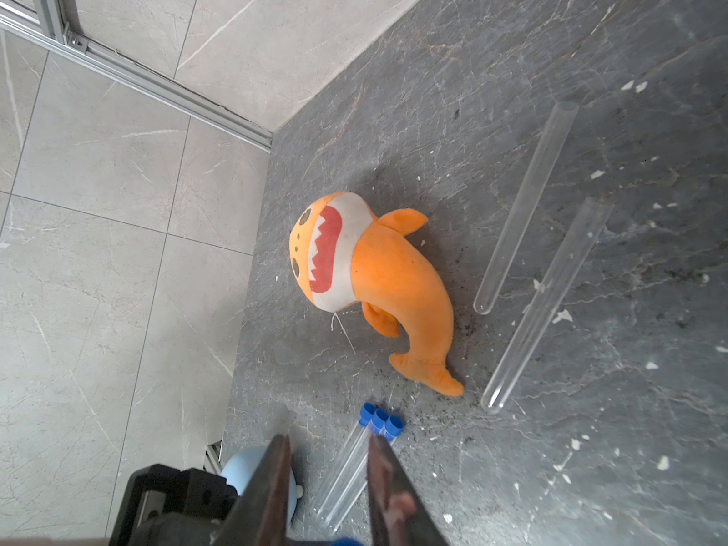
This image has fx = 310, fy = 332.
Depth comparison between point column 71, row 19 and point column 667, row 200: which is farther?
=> Point column 71, row 19.
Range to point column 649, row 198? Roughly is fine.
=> 197 millimeters.
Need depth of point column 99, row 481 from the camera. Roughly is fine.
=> 531 millimeters.
